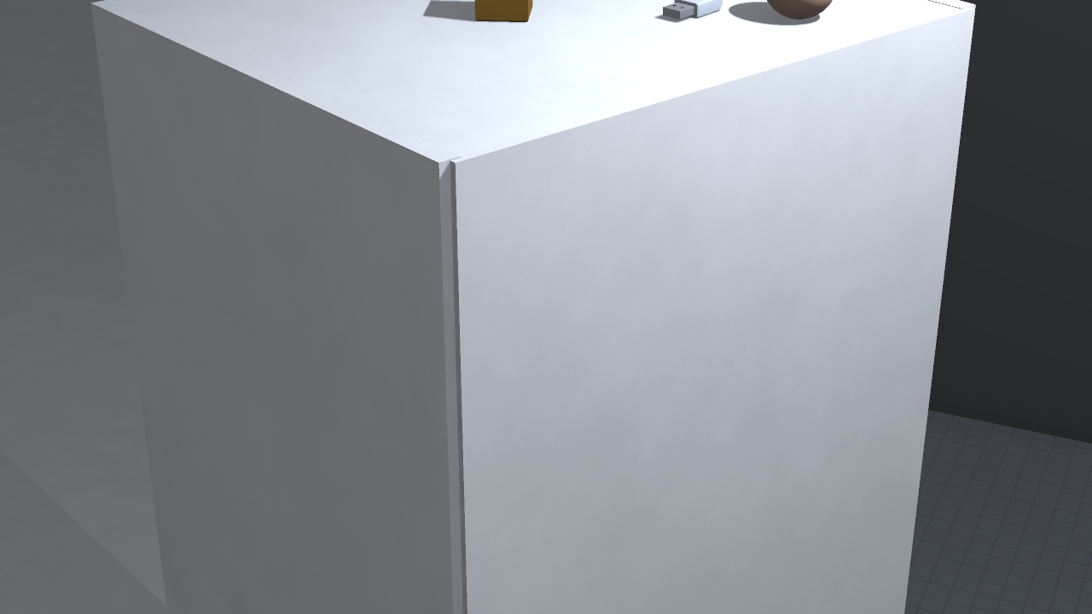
Prompt: If you stretched a string from the plug seen at (692,8) straight to the point at (982,612), how long would it be? Report lengths in m. A rough figure will do.
Response: 0.60 metres

Prompt: Judge whether the plug seen at (692,8) lies more than 1.8 metres away from the camera. Answer yes or no.
Response: no

Prompt: I'd like the distance from the camera to the point at (333,12). Report lengths in m. A rough figure will do.
Response: 0.89 metres

Prompt: Tell me which of the point at (877,585) and the point at (982,612) is more distant from the lens.
Response: the point at (982,612)

Prompt: What is the depth value of the point at (917,593)? Report lengths in m. A rough figure will do.
Response: 1.27 metres

Prompt: distance from camera to the point at (681,499)? Report lengths in m. A rough figure will do.
Response: 0.87 metres

Prompt: What's the camera depth reading for the point at (701,316)? Report lengths in m. A rough figure will do.
Response: 0.83 metres

